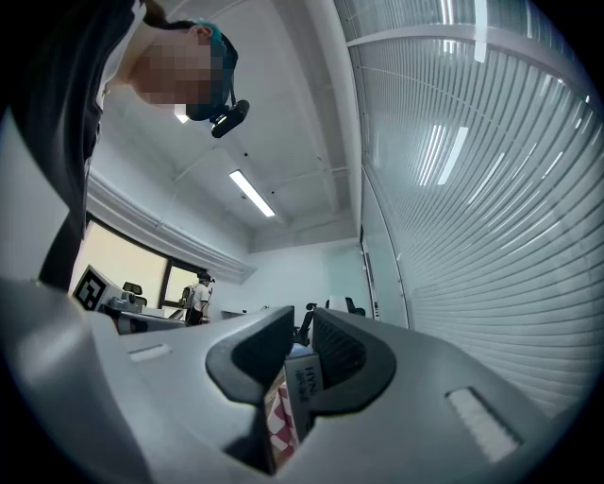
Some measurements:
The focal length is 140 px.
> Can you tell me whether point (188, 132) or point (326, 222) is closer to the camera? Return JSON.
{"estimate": "point (188, 132)"}
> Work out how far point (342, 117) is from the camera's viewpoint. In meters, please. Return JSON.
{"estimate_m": 1.67}
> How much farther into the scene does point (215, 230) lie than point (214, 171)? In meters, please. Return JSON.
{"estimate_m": 0.65}
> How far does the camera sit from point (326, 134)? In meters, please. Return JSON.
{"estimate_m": 2.10}
